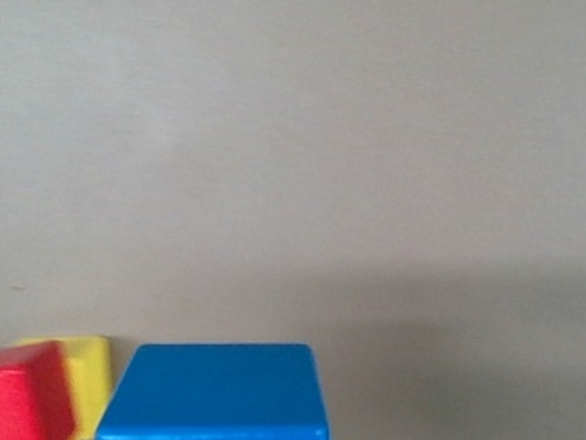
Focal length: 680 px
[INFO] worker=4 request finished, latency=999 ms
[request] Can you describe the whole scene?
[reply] A blue block with rounded edges sits at the bottom of the view, with a red block and a yellow block close together to its left. The rest of the view is a plain, greyish surface with soft shadows on the right.
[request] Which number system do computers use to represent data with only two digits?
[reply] Binary
[request] How far apart, point to point, are the yellow cube at 91,371 and the spot at 557,392?
[reply] Around 25.8 centimetres.
[request] Tell me the distance between the spot at 581,113 and the spot at 98,66.
[reply] Close to 26.5 centimetres.
[request] How far from the camera would you say the yellow cube at 91,371 is?
[reply] 34.9 centimetres.
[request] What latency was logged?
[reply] 999 ms
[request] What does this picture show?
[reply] It shows a few brightly coloured blocks, in blue, red and yellow, on a plain greyish surface.
[request] How far away from the viewer does the spot at 552,426 sit?
[reply] 38.3 centimetres from the camera.
